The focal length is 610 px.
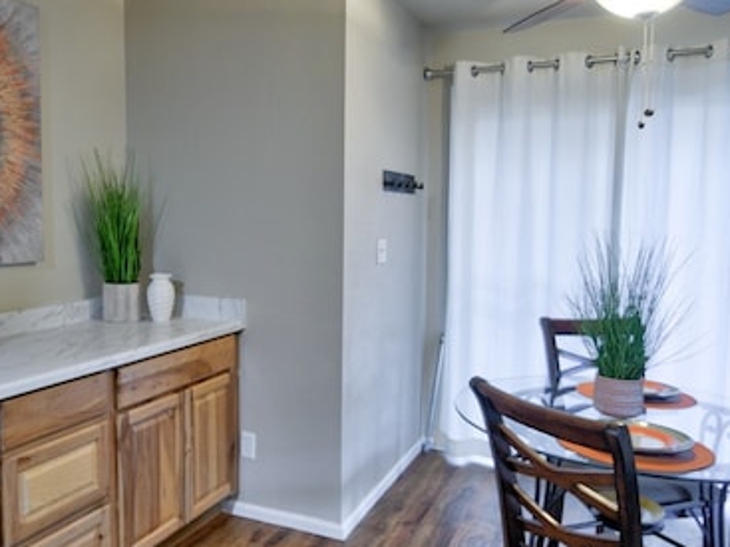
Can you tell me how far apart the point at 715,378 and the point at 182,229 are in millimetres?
2565

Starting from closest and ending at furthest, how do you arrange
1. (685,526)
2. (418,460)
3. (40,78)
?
(40,78) → (685,526) → (418,460)

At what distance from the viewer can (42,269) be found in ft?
7.97

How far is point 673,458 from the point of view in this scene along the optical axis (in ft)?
5.58

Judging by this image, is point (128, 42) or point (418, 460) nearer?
point (128, 42)

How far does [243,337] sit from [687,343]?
6.82ft

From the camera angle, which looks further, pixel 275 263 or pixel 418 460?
pixel 418 460

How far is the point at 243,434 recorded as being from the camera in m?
2.73

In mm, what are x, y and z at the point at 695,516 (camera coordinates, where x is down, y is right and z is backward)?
(818, 1112, -2181)

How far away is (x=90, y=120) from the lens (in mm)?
2600

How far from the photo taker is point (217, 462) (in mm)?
2588

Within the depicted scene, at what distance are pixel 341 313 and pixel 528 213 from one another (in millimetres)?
1253

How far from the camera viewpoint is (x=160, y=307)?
2.57 metres

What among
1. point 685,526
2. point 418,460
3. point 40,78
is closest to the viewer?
point 40,78

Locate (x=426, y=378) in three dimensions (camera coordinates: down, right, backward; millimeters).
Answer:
(604, 347, -3586)

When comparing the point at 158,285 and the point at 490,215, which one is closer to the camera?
the point at 158,285

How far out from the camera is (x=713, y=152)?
114 inches

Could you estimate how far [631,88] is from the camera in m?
3.00

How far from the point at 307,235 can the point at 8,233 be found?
3.78 ft

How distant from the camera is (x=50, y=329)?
2.42 m

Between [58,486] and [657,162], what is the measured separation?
285cm

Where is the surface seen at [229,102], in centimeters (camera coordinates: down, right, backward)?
(-75, -60, -259)

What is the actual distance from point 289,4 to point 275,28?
0.37ft
